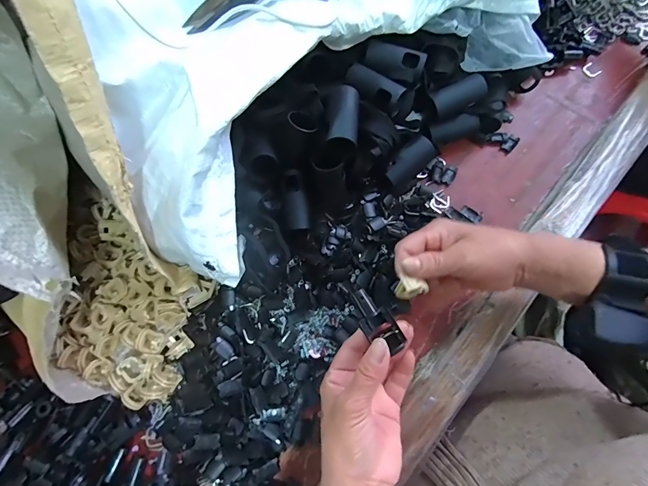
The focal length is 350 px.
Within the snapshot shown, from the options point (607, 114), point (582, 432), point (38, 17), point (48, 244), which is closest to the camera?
point (38, 17)

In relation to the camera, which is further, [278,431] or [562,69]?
[562,69]

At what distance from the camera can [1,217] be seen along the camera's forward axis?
24.5cm

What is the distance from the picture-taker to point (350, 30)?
323mm

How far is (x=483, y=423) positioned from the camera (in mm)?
336

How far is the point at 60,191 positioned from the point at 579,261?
1.439ft

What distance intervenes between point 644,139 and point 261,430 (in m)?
0.526

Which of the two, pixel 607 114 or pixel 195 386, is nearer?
pixel 195 386

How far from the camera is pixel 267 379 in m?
0.343

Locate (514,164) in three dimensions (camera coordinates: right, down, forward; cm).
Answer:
(22.6, -9.3, 42.0)

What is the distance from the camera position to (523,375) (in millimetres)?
405

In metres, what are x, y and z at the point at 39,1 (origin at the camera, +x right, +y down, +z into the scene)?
(-0.145, -0.123, 0.181)

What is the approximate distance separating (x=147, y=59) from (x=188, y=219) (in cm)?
16.5

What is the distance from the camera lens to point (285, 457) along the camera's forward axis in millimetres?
333

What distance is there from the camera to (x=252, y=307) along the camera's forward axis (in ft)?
1.208

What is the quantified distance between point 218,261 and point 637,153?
1.554ft

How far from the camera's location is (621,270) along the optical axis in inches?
10.82

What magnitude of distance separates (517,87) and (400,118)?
0.591 ft

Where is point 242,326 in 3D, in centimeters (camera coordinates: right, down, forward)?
(-8.2, 8.5, 35.8)

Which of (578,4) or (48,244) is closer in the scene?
(48,244)

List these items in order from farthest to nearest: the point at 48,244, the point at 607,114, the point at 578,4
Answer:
the point at 578,4 > the point at 607,114 > the point at 48,244

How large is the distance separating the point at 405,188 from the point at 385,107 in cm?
8.9

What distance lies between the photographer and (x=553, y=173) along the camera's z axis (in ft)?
1.359
